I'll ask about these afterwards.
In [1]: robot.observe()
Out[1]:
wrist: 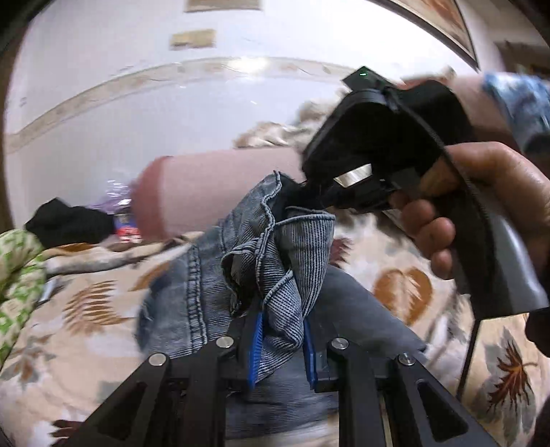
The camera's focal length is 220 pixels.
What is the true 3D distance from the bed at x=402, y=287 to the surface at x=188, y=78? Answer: Roughly 36.1 in in a straight line.
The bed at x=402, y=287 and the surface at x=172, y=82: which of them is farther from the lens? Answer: I'd go with the surface at x=172, y=82.
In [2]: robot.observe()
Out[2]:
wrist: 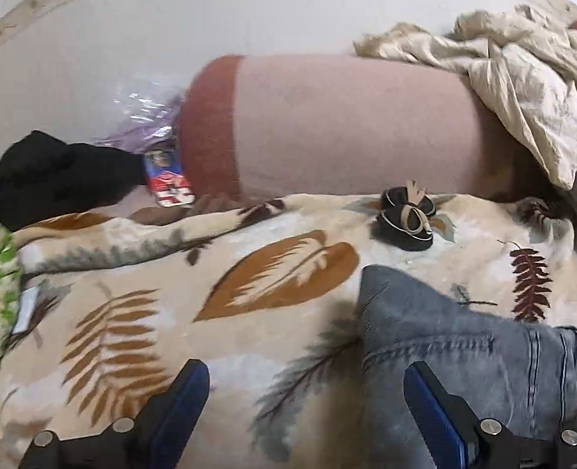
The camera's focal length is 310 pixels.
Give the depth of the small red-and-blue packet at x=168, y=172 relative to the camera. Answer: I'd say 18.2 in.
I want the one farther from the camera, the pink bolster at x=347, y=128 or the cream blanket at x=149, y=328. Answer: It would be the pink bolster.
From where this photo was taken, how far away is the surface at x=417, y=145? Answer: Somewhere near 16.6 in.
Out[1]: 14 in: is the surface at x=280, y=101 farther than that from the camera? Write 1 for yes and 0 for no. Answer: 1
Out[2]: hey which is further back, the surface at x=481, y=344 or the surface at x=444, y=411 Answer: The surface at x=481, y=344 is further away.
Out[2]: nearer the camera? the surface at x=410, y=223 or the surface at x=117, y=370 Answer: The surface at x=117, y=370.
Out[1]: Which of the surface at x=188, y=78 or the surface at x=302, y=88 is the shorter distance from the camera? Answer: That's the surface at x=188, y=78.
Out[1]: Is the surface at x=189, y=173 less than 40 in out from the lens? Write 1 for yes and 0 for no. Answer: 1
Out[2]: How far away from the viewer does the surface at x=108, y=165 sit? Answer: About 15.8 in from the camera.
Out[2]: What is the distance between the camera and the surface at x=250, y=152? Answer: It's about 16.9 in away.
